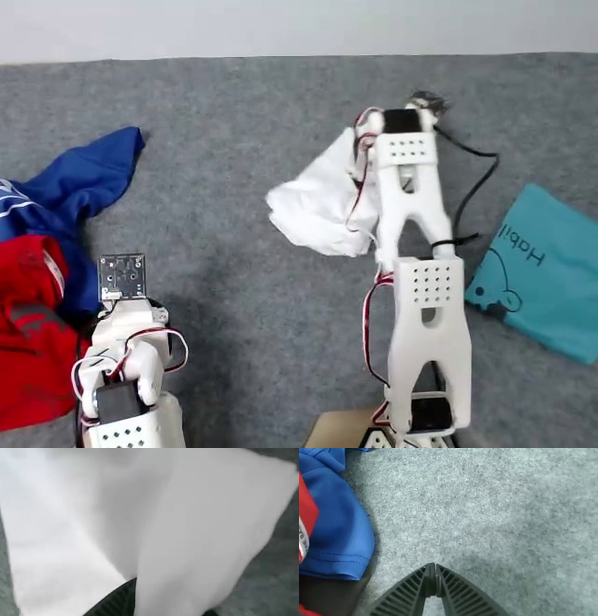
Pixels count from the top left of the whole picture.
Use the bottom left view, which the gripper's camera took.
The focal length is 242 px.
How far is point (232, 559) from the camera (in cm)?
12.8
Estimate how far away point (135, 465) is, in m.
0.12
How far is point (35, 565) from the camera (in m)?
0.14
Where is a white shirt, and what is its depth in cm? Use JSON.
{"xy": [198, 499], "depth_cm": 12.2}
